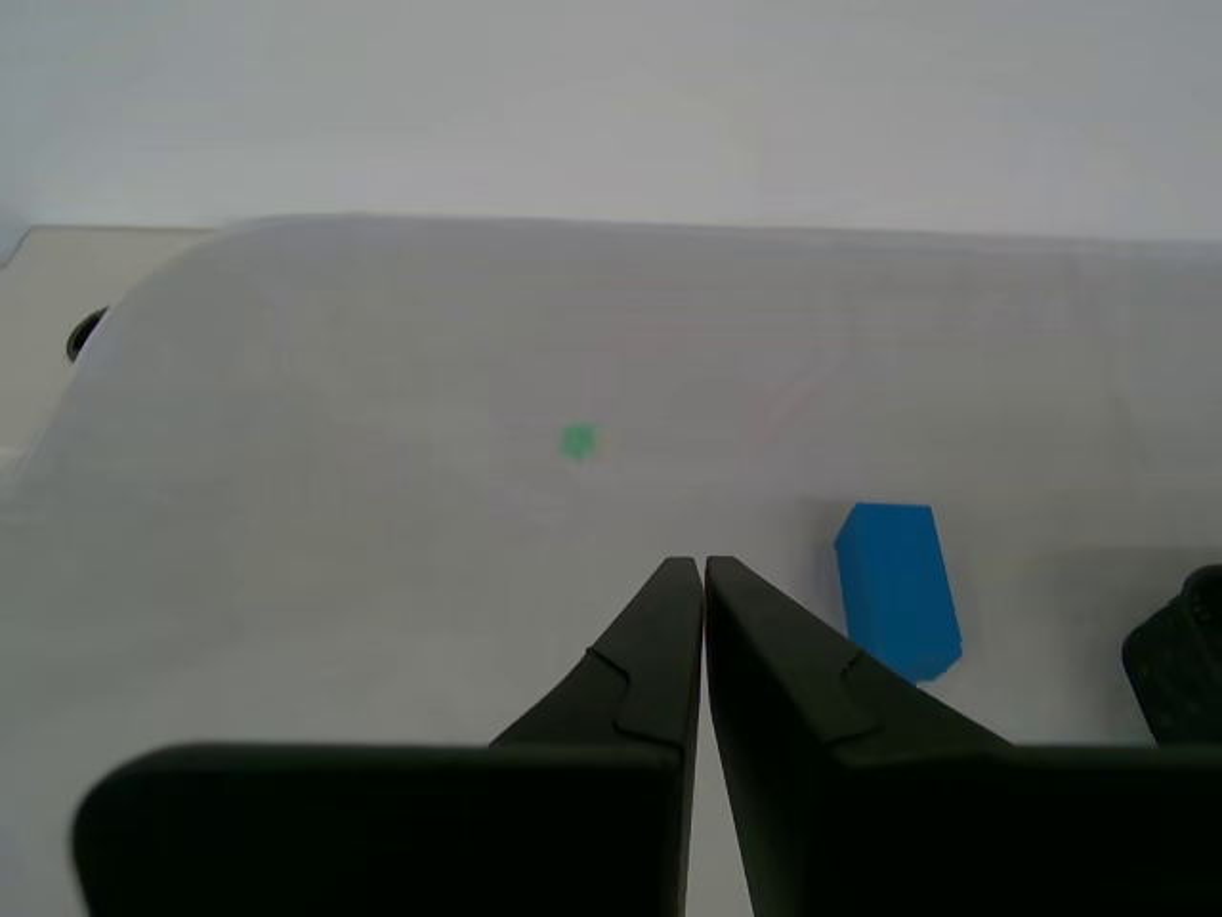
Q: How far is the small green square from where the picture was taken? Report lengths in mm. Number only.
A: 441
